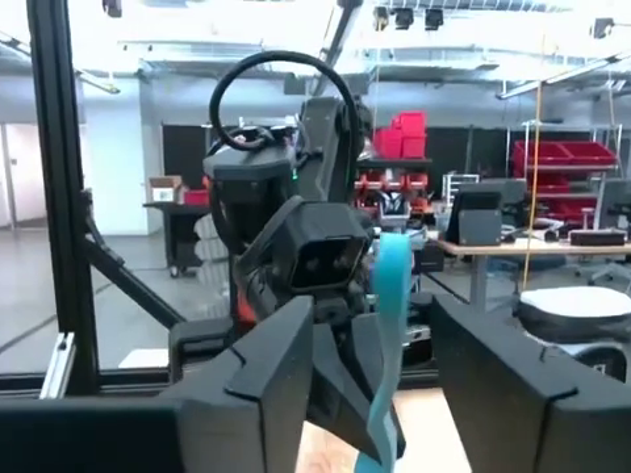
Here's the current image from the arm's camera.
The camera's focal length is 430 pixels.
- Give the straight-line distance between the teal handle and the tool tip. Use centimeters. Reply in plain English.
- Right now, the teal handle is 0.9 centimetres from the gripper tips.
